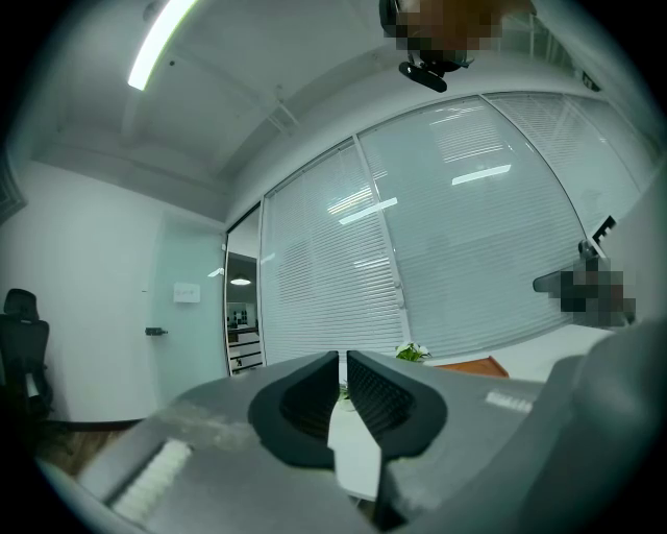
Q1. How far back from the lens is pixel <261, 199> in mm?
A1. 1492

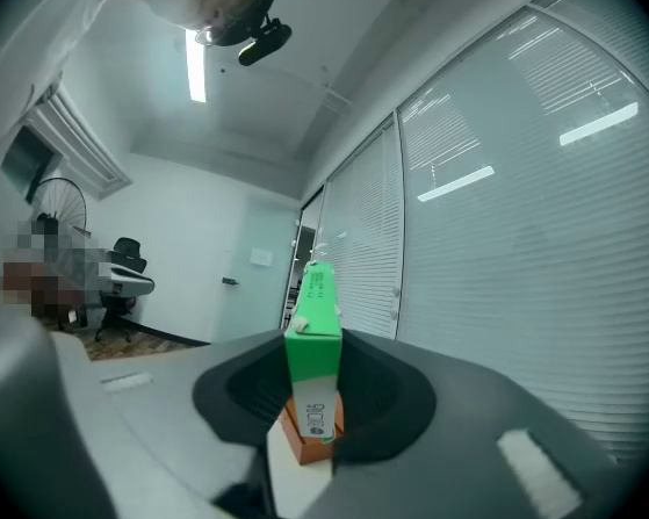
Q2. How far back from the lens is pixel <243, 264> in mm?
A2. 2311

